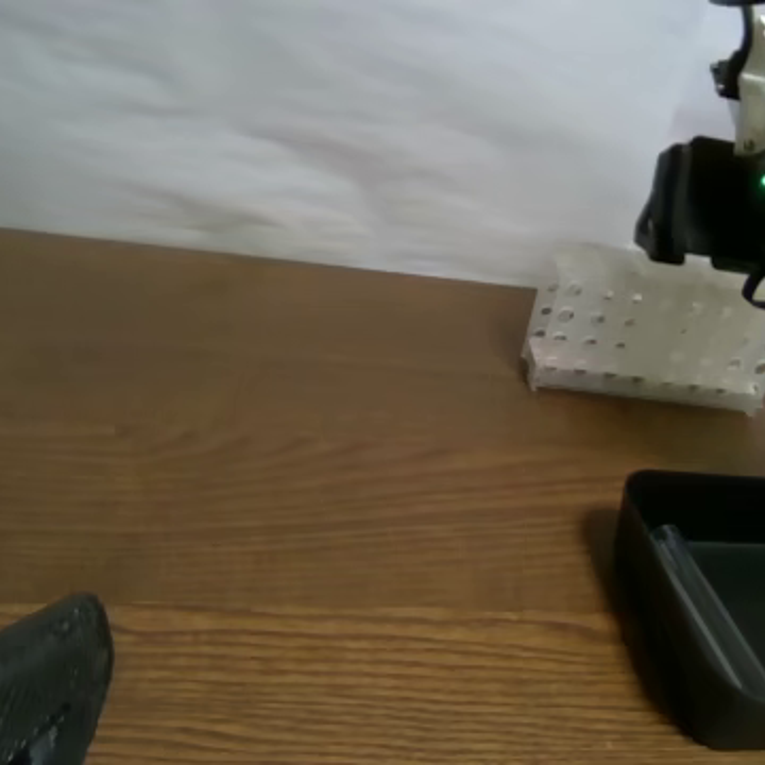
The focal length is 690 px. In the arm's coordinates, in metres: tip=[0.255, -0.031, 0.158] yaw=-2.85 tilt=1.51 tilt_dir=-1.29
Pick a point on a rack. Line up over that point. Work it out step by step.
Rack: pixel (657, 338)
Where the gripper would land: below the image
Gap right in the image ≈ 0.164 m
Gap up in the image ≈ 0.372 m
Image right, in the arm's axes = (cos(yaw), sin(yaw)) = (cos(-2.85), sin(-2.85)) = (-0.958, -0.287)
Image up, in the arm's axes = (-sin(yaw), cos(yaw)) = (0.287, -0.958)
Move = gap right × image right + gap up × image up = 0.164 × (-0.958, -0.287) + 0.372 × (0.287, -0.958) = (-0.050, -0.403) m
Goal = tip + move = (0.255, -0.031) + (-0.050, -0.403) = (0.205, -0.434) m
Length of the move = √((-0.050)² + (-0.403)²) = 0.406 m
Lined up before moving (within 0.02 m)? 0.406 ≥ 0.02, so no
